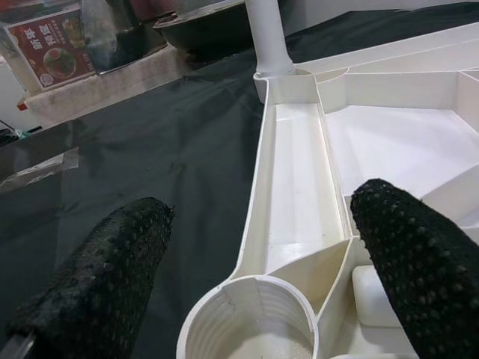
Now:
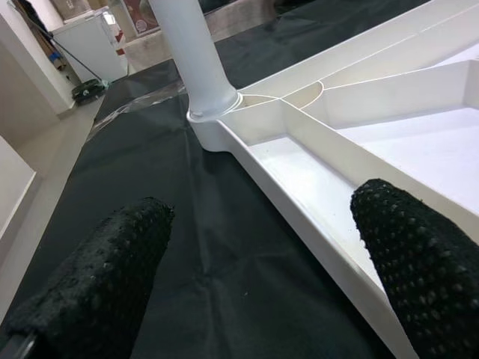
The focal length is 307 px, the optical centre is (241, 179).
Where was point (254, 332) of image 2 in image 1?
out of view
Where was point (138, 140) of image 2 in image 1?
out of view
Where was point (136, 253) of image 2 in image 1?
on the gripper
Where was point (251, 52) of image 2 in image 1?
[148, 118]
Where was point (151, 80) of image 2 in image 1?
[40, 148]
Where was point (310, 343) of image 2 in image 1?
out of view
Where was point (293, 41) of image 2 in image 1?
[191, 106]
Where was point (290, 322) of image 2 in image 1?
out of view
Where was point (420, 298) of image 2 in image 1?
on the gripper
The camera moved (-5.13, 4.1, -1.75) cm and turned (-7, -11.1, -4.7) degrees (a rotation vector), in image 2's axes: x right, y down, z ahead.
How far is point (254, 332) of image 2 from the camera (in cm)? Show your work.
Same point in image 1: out of view, so can't triangulate
Depth ~ 13.5 cm
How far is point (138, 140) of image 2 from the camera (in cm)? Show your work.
Same point in image 1: out of view, so can't triangulate
Depth ~ 33.2 cm
